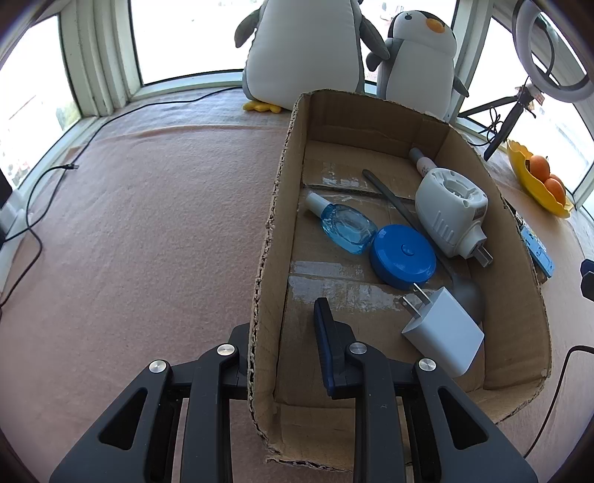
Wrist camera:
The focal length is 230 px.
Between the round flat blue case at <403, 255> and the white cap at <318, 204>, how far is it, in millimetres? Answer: Roughly 70 millimetres
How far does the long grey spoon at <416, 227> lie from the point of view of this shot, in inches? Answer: Roughly 6.5 inches
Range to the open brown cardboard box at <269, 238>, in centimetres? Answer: Roughly 8.8 centimetres
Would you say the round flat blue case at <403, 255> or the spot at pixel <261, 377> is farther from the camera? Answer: The round flat blue case at <403, 255>
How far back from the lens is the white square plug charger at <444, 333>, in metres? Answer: Roughly 0.100 metres
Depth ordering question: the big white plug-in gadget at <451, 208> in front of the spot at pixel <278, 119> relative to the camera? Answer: Yes
